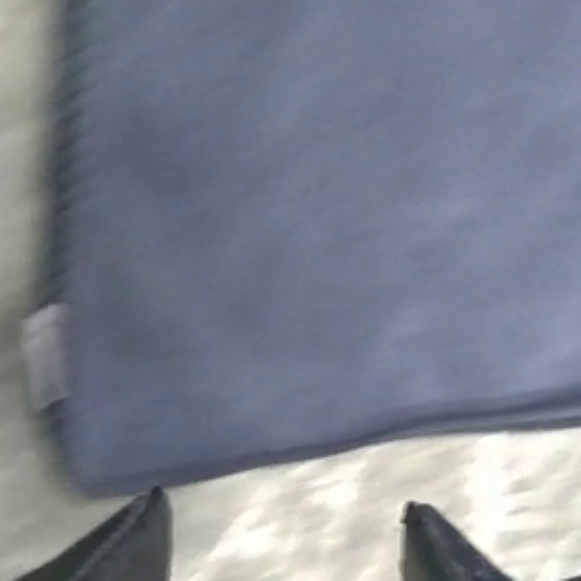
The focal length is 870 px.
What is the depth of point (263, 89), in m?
0.213
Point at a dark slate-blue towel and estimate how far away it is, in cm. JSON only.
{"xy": [414, 144], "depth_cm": 24.8}
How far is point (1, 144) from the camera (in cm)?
19.0
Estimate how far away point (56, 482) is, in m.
0.230
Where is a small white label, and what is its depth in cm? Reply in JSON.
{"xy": [45, 330], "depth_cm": 21.3}
